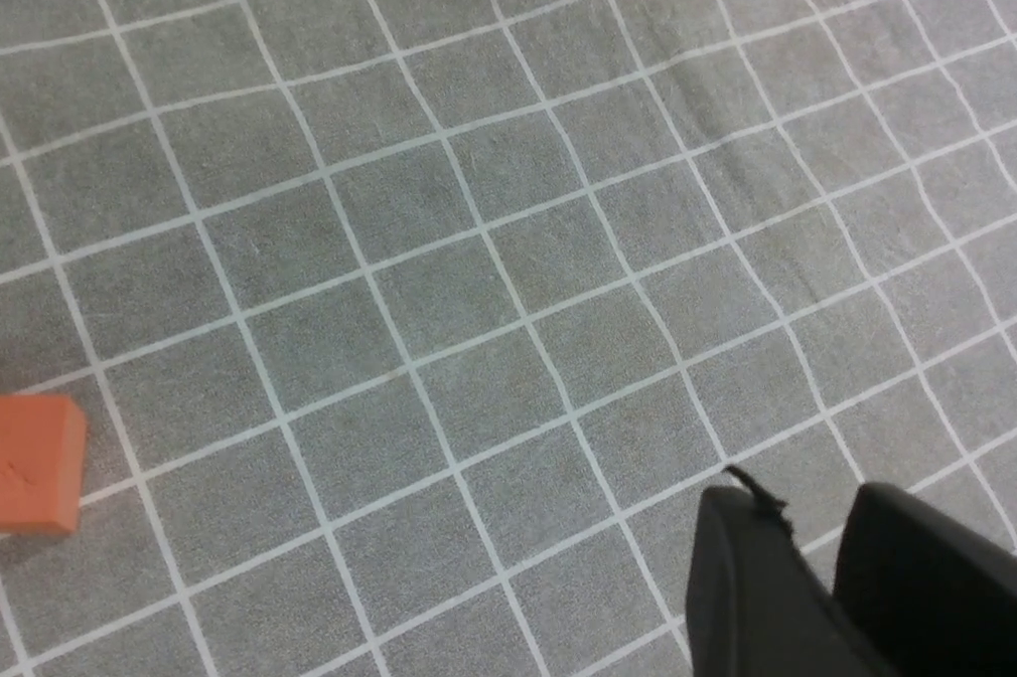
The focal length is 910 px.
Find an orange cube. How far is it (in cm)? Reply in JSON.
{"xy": [3, 463], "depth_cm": 25.4}
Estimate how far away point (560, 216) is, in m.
0.353
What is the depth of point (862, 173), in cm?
39.1
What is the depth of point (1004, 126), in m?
0.419
